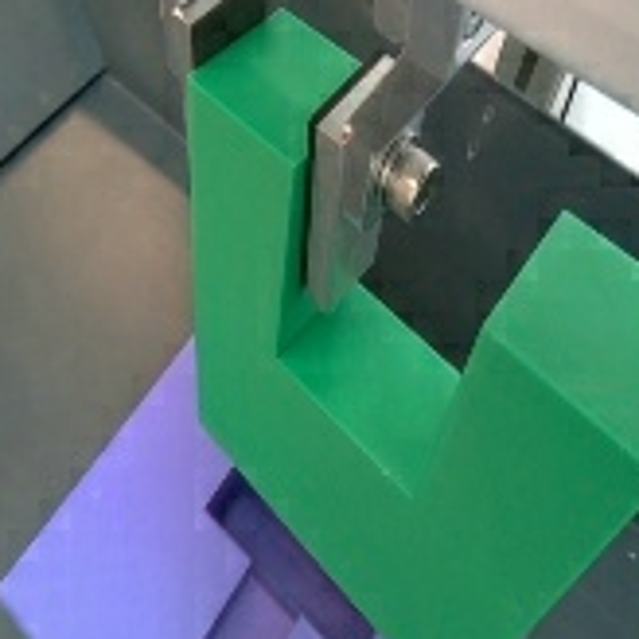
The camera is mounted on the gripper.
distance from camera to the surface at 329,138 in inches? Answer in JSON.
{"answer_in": 5}
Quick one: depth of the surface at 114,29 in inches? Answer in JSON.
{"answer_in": 20}
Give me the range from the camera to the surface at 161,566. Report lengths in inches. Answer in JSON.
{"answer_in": 13}
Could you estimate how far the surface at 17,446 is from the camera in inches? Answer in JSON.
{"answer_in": 15}
